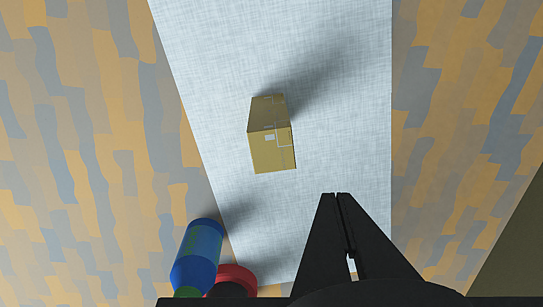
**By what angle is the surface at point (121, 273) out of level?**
about 0°

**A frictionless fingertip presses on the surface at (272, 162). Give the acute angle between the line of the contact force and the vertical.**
about 0°

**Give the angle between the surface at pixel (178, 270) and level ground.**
about 59°

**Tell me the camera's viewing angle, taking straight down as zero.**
about 26°

